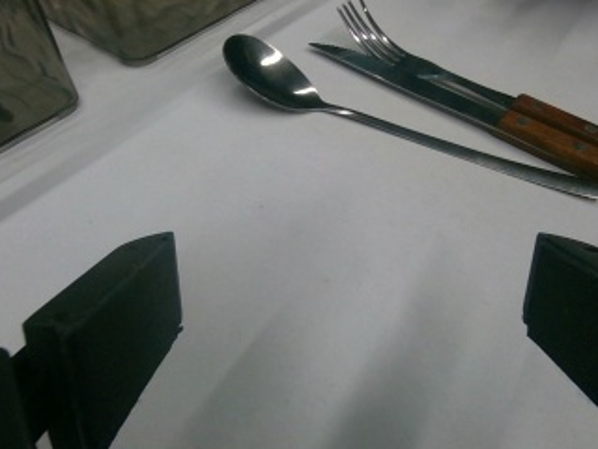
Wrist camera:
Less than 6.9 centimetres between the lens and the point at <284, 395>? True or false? false
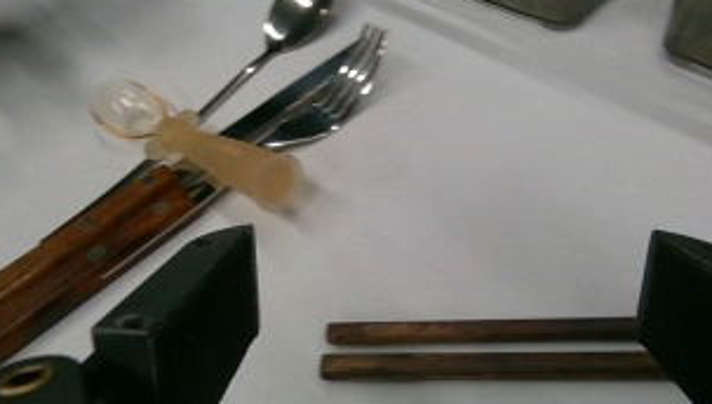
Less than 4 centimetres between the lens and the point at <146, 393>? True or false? false
